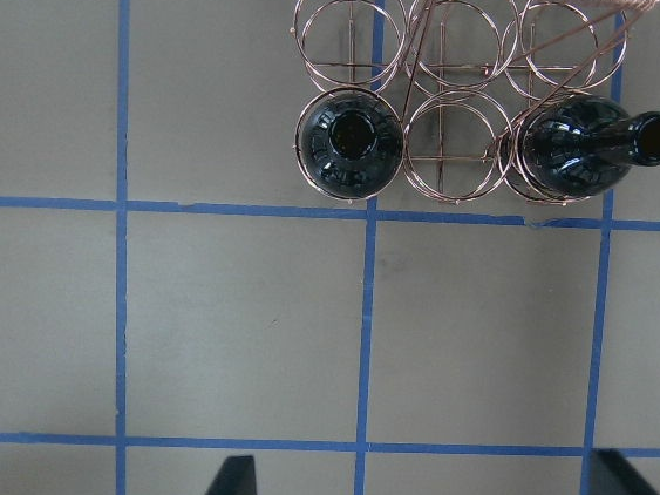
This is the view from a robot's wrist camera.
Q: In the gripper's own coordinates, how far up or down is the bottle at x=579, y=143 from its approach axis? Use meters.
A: 0.12 m up.
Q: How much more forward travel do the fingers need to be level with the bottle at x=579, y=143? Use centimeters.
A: 21 cm.
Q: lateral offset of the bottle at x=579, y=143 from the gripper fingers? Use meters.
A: 0.12 m to the right.
